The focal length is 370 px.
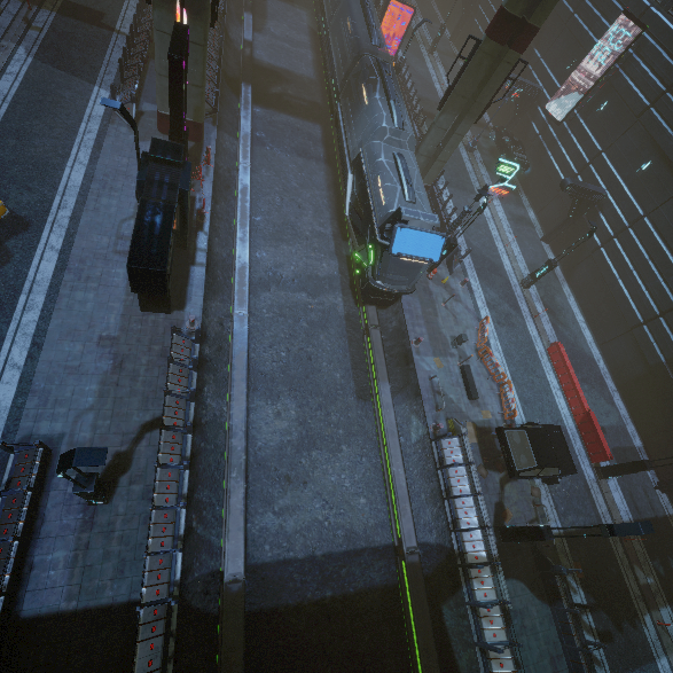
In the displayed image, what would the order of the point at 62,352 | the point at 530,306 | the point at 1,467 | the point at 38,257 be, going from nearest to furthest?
the point at 1,467 < the point at 62,352 < the point at 38,257 < the point at 530,306

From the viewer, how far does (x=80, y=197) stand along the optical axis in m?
16.0

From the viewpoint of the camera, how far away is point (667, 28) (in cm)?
2176

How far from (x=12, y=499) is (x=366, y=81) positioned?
25520 millimetres

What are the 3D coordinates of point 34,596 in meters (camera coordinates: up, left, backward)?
(-6.95, 8.04, -9.90)

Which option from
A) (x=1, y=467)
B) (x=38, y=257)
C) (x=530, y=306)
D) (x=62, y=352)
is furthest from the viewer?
(x=530, y=306)

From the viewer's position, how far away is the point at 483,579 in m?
13.7

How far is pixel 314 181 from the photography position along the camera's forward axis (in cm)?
2366

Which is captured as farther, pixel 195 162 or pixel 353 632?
pixel 195 162

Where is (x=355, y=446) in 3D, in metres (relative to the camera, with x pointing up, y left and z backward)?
(-4.87, -0.89, -16.20)

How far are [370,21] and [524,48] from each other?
1062 cm

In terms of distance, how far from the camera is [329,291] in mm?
19816

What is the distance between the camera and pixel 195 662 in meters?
10.9

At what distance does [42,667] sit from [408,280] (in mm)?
17828

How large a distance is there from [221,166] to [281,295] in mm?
8550

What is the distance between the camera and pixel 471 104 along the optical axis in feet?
64.2

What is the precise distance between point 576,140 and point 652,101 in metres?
4.93

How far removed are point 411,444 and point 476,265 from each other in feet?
43.0

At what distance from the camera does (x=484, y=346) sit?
19285 millimetres

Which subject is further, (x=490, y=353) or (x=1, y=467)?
(x=490, y=353)

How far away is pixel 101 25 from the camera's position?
21798mm

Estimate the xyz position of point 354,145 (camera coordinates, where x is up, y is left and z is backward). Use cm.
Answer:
(1088, -107, -2088)

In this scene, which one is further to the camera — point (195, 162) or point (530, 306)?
point (530, 306)
